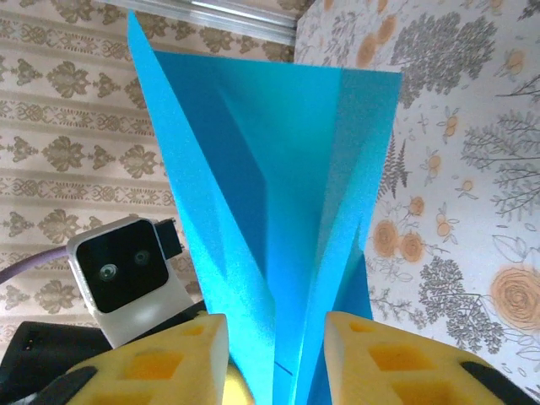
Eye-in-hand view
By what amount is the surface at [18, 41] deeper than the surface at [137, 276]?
~16.3 inches
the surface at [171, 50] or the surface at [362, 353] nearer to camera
the surface at [362, 353]
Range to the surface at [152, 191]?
~27.1 inches
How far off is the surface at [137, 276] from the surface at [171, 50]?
~24.3 inches
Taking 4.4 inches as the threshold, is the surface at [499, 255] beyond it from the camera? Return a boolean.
true
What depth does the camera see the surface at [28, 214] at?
~24.6 inches
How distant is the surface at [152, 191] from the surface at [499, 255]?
~24.3 inches
